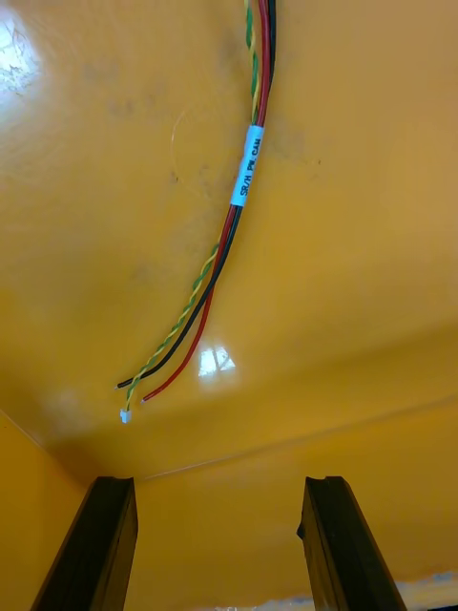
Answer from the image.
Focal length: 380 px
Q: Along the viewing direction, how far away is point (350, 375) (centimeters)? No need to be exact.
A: 16
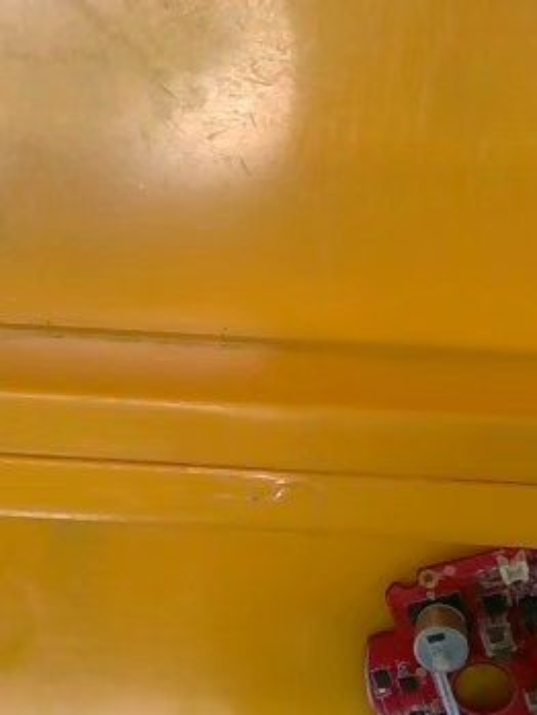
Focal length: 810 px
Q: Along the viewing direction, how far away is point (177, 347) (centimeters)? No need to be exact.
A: 23
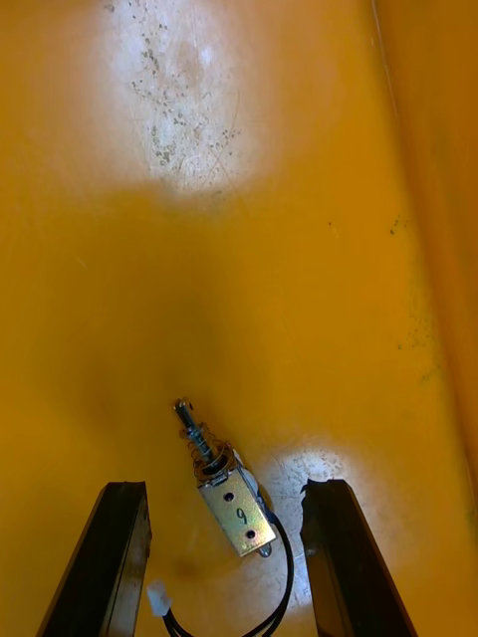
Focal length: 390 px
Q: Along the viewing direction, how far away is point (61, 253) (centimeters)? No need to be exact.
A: 11
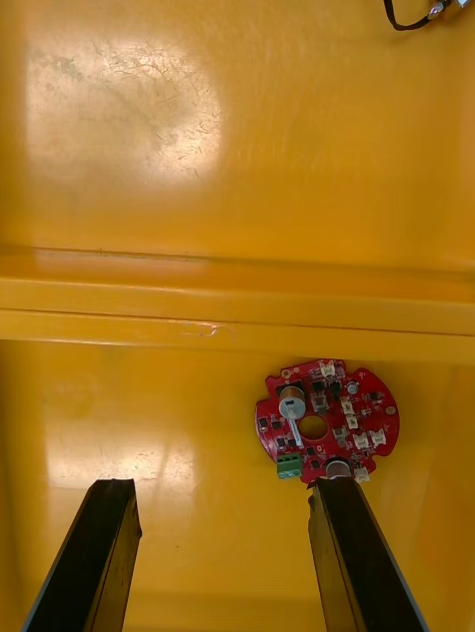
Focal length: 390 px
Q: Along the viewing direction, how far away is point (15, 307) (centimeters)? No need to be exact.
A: 18
